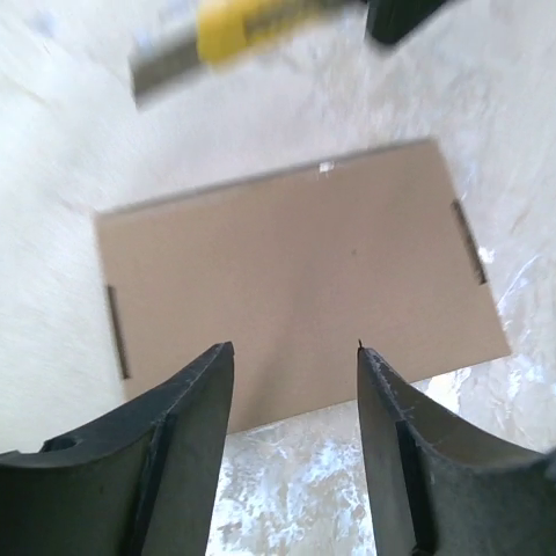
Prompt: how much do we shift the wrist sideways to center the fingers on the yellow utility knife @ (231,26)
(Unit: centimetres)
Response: Roughly 2.0 cm to the left.

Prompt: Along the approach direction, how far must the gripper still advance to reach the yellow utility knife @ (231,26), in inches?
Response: Still 3.2 in.

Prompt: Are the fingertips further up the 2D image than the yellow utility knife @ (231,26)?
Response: No.

